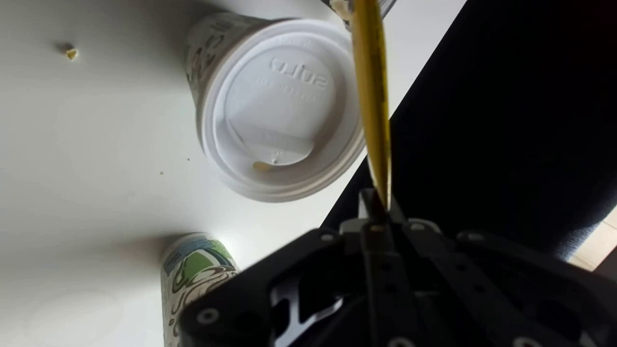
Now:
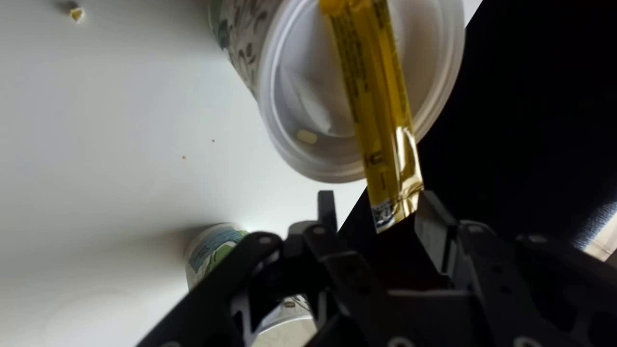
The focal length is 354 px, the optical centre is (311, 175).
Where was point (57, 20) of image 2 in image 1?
[54, 57]
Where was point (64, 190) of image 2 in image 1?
[54, 199]
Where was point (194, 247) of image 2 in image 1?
[168, 253]
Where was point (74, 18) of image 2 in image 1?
[69, 57]
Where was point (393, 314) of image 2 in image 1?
on the gripper
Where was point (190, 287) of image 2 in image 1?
[162, 289]
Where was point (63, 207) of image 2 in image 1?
[52, 213]
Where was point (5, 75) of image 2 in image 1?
[8, 103]
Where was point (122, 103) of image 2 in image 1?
[108, 127]
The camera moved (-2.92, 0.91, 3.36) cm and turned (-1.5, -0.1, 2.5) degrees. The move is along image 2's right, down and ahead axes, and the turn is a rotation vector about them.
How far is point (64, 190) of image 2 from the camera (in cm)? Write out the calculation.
Match in image 1: (54, 199)
Lens distortion: small
Without the rotation = (54, 199) rotated by (1.5, 0.1, -2.5) degrees = (56, 201)
Parallax in y = 201 - 190 = 11 px
Pixels from centre = 201 - 175 = 26 px
Depth = (focal length * move down - pixels from centre * move ahead) / parallax = (354 * 0.91 - 26 * 3.36) / 11 = (322.14 - 87.36) / 11 = 234.78 / 11 = 21.3 cm
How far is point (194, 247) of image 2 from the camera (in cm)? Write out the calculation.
Match in image 1: (168, 253)
Lens distortion: small
Without the rotation = (168, 253) rotated by (1.5, 0.1, -2.5) degrees = (173, 249)
Parallax in x = 173 - 194 = -21 px
Pixels from centre = 173 - 311 = -138 px
Depth = (focal length * move right - pixels from centre * move ahead) / parallax = (354 * (-2.92) - (-138) * 3.36) / (-21) = (-1033.68 - (-463.68)) / (-21) = -570 / (-21) = 27.1 cm
